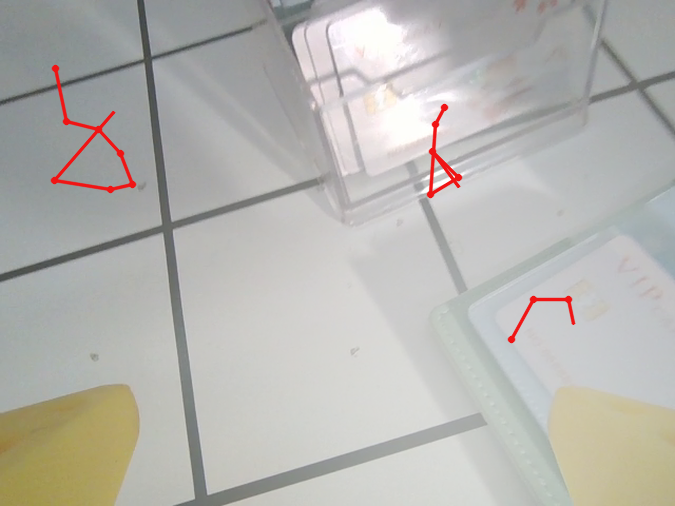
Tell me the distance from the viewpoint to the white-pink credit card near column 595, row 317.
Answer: 125 mm
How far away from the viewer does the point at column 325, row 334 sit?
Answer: 143 mm
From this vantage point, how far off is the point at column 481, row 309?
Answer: 133 mm
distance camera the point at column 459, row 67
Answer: 138 mm
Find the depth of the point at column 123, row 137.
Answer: 189 mm
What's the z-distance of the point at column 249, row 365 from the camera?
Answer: 142 mm
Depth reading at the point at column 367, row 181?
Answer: 148 mm
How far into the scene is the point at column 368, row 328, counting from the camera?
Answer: 142 mm
